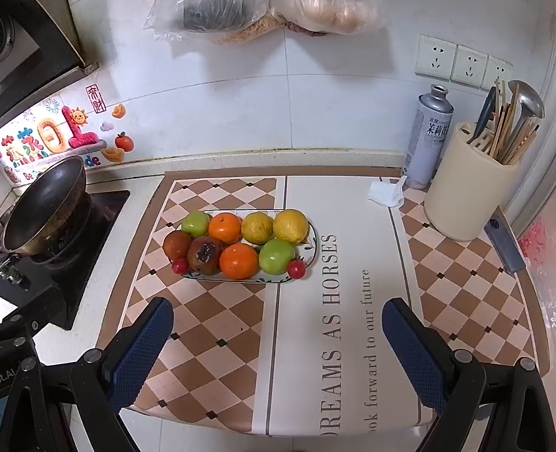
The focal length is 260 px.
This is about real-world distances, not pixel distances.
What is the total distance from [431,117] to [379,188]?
19.7cm

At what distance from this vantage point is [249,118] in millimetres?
544

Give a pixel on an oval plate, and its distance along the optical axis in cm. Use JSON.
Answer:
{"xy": [313, 234], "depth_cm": 46.3}

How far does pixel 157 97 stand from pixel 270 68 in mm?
259

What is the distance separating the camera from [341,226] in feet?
1.65

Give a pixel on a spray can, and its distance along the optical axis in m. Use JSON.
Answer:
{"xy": [427, 135], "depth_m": 0.447}

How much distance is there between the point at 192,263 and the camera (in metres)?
0.41

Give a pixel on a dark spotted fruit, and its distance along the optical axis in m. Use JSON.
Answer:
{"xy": [204, 254], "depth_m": 0.410}

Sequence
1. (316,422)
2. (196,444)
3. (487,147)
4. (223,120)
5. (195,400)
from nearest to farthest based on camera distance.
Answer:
1. (316,422)
2. (195,400)
3. (487,147)
4. (223,120)
5. (196,444)

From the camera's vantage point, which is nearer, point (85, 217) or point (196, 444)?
point (85, 217)

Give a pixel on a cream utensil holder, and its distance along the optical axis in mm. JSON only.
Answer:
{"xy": [468, 188], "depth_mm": 369}

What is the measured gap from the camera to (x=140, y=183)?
0.65 meters

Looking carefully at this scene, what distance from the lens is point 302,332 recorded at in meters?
0.38

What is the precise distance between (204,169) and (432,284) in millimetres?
580

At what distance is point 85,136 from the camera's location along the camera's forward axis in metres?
0.56

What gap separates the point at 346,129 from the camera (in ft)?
1.80

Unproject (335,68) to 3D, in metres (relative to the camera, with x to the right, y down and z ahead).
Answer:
(0.112, -0.306, 0.439)

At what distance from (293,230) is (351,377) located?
25.1cm

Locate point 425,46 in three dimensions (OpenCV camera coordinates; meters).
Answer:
(0.287, -0.348, 0.362)

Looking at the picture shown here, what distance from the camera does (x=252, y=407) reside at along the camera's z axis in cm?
31.0

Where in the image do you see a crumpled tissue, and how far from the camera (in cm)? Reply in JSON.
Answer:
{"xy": [386, 193], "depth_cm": 53.6}

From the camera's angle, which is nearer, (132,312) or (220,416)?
(220,416)
